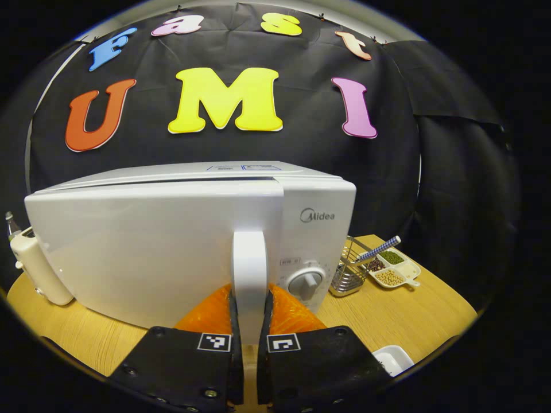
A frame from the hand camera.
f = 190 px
Is the basket near (346, 275) or the surface at (373, 172) the nearer one? Answer in JSON. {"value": "basket near (346, 275)"}
Compare the depth of the microwave oven near (189, 229) and the surface at (186, 112); which is closer to the camera? Answer in JSON. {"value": "microwave oven near (189, 229)"}
Which of the surface at (189, 160) and the surface at (289, 254) is at the front, depth-wise? Answer in JSON. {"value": "surface at (289, 254)"}
Check whether the distance from the camera to the surface at (389, 129) is below 10 inches. Answer in JSON. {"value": false}
For the log: distance between the basket near (346, 275) and the surface at (373, 172)? In inches, please. Answer in JSON. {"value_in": 19.3}
What depth would a depth sensor at the camera report for the surface at (307, 256)? In inches, please. Answer in JSON. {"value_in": 6.0}
Give me the range from the camera to the surface at (323, 184). In inches, please. Answer in JSON. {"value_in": 5.3}
